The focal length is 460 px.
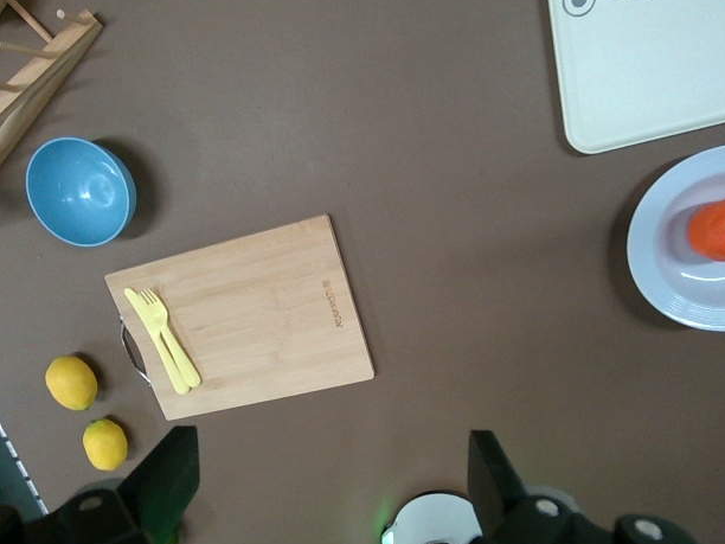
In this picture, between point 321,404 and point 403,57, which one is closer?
point 403,57

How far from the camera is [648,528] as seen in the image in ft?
0.308

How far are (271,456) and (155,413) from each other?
19.3 centimetres

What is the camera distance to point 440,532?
64.5 cm

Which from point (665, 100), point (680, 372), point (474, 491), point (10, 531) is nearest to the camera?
point (10, 531)

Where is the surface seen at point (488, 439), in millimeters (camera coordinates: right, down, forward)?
(38, 51, 138)

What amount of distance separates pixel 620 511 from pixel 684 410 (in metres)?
0.187

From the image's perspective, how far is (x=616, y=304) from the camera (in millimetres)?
608

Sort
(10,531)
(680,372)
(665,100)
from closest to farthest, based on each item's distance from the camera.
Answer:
1. (10,531)
2. (665,100)
3. (680,372)

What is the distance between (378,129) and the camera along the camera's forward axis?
0.573 m

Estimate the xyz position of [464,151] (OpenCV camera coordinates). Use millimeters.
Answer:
(127, -150, 572)

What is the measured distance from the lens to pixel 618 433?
654mm

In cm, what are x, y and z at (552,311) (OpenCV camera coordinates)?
(25.6, 5.3, 61.6)

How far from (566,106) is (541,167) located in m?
0.075

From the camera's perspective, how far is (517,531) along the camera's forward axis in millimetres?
96

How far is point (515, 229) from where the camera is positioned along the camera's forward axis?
0.592 m

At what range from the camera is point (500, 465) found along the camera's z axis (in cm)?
12.3

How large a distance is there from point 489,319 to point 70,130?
0.612 meters

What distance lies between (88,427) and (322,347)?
416 mm

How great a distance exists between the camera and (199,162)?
0.600 m

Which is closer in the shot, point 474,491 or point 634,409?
point 474,491

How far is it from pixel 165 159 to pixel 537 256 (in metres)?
0.503
